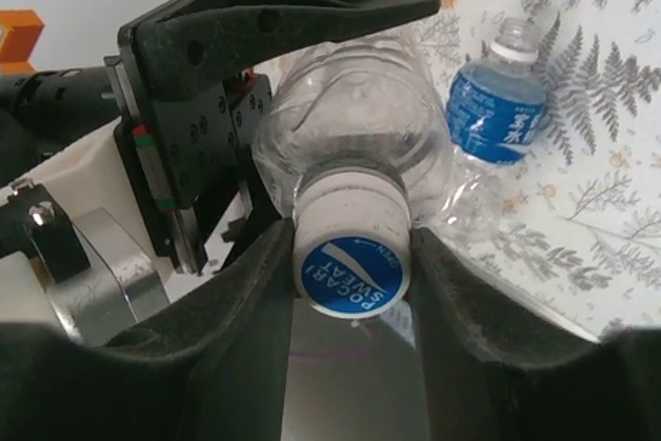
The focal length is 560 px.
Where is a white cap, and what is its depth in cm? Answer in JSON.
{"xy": [351, 239], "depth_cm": 12.8}
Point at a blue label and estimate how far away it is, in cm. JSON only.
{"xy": [351, 274], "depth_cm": 13.2}
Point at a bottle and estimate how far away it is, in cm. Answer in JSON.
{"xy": [351, 150], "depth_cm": 16.3}
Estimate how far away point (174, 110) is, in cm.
17.6
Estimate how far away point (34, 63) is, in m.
0.634
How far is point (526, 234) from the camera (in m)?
0.429
